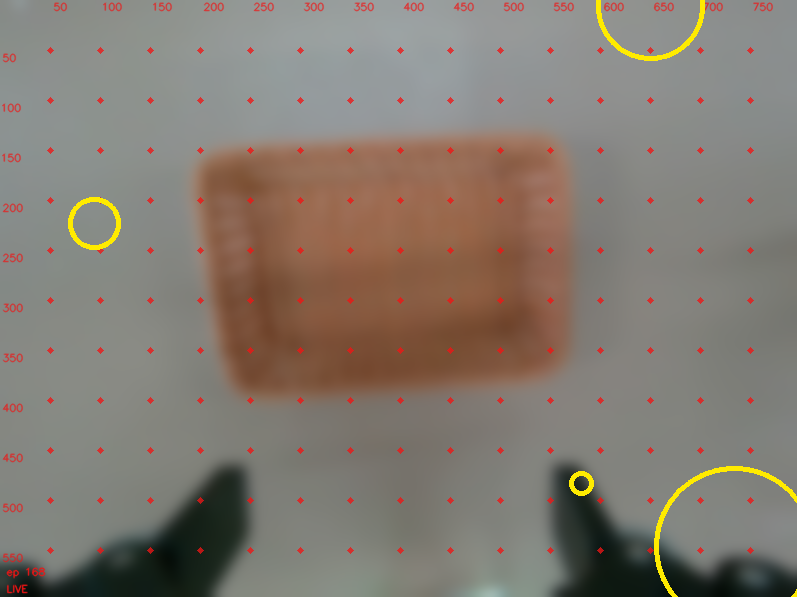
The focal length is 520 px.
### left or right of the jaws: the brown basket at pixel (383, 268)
Left

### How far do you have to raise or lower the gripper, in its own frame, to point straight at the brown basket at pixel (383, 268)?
Up 1.6 in

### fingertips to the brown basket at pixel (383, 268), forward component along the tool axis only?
About 15.3 in

